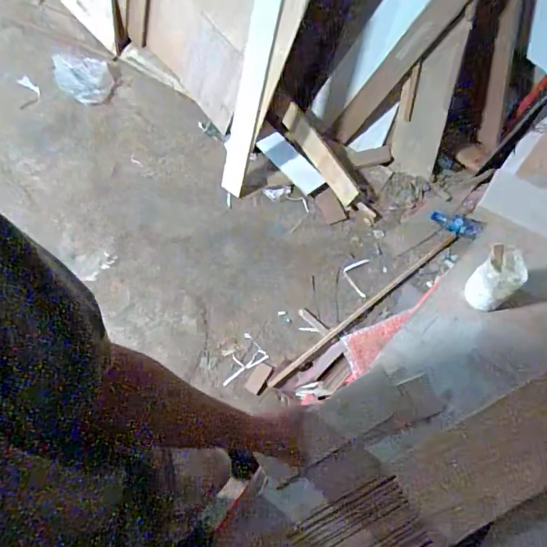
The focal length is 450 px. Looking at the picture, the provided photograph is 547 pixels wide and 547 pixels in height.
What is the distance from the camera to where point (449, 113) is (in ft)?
5.353

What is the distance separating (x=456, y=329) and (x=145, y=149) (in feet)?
5.309

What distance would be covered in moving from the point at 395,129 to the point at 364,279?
596 millimetres

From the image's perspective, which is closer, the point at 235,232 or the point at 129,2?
the point at 235,232

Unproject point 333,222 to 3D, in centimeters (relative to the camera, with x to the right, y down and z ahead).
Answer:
(22.5, -18.4, 169.9)

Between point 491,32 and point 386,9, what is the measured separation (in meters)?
0.332

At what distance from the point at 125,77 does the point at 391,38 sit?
132.1 centimetres

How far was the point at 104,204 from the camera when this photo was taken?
188.2cm

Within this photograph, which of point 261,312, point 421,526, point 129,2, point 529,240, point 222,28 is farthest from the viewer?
point 129,2

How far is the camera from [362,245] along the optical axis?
5.434 ft

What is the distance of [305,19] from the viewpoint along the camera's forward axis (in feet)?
5.474

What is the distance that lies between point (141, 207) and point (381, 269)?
966 mm

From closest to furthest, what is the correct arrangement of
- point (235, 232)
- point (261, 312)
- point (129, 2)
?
1. point (261, 312)
2. point (235, 232)
3. point (129, 2)

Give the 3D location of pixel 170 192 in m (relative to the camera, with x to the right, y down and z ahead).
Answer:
(-0.410, -0.318, 1.867)

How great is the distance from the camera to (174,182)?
187.6cm

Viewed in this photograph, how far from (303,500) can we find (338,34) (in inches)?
61.15

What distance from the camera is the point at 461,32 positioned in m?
1.427

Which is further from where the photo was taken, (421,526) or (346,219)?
(346,219)

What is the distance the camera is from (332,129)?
6.038 ft

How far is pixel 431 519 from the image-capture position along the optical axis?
601mm

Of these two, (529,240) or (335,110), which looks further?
(335,110)

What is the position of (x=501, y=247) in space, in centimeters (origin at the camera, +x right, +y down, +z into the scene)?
(34.2, -3.7, 67.3)

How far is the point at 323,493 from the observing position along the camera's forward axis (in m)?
0.627
